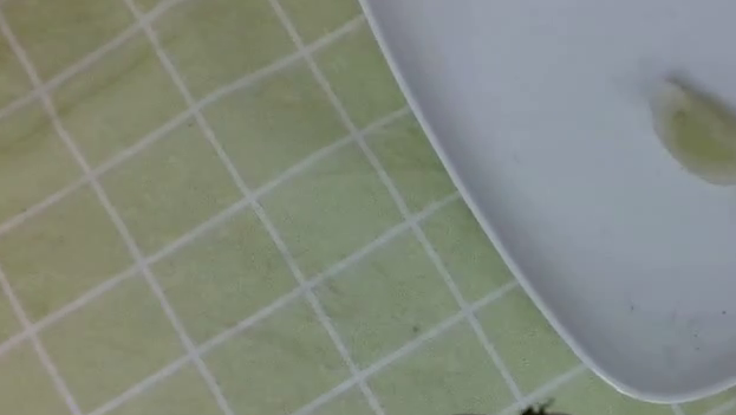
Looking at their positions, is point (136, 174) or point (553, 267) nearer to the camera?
point (553, 267)

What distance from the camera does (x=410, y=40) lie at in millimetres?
403

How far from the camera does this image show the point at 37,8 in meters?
0.44

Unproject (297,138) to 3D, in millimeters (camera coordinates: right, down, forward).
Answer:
(-27, -26, 413)

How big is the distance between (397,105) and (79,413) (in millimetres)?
165

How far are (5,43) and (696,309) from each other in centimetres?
28.4

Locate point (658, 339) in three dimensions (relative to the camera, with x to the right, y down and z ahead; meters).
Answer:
(0.106, 0.048, 0.381)

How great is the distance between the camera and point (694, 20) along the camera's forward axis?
39.9 centimetres

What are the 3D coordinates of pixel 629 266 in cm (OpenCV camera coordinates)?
(9.7, 2.2, 38.8)

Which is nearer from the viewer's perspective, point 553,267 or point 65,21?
point 553,267

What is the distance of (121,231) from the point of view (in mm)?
419

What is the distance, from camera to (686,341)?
0.38 m

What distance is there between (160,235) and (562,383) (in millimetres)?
162

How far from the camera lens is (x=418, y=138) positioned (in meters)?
0.41

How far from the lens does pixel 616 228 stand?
0.39 m

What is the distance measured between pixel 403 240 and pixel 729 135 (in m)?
0.13

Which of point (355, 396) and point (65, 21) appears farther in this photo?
point (65, 21)

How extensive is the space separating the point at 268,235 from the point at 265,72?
63 mm

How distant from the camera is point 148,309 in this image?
41.4cm

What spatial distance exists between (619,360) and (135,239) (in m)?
0.19

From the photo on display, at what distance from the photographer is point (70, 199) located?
42.3cm
